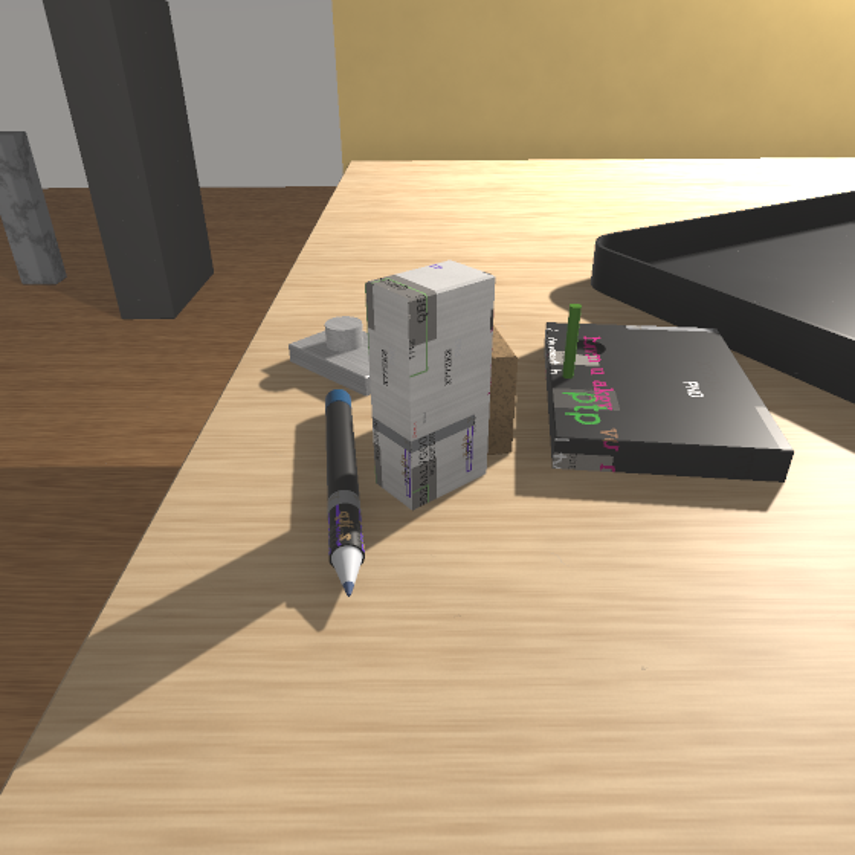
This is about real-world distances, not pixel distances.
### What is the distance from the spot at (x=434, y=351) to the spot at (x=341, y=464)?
6.2 centimeters.

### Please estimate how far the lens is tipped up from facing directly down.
59 deg.

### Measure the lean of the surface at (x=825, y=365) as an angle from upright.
0 deg.

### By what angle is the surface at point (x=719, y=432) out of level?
0 deg.

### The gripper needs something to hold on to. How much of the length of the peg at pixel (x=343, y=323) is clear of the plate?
1.2 centimeters.

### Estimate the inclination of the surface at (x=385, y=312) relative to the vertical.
0 deg.

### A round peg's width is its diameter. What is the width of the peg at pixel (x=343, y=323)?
1.9 centimeters.

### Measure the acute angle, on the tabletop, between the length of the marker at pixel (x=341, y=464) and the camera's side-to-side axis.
82 deg.

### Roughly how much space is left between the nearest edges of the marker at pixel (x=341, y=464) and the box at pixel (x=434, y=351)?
0.7 centimeters.

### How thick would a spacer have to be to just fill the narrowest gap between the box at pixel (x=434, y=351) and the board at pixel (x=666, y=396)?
2.8 centimeters.

